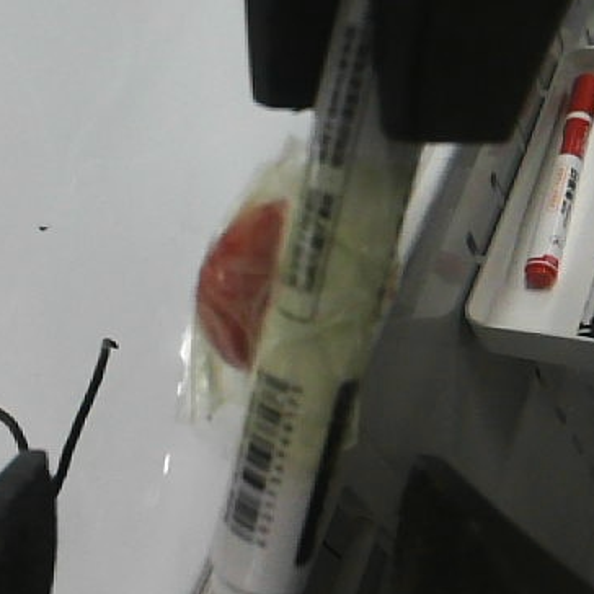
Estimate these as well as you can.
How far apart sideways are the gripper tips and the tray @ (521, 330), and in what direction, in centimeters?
14.2 to the right

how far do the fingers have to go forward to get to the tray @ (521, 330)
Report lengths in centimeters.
24.8

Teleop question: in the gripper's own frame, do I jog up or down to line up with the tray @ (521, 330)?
down

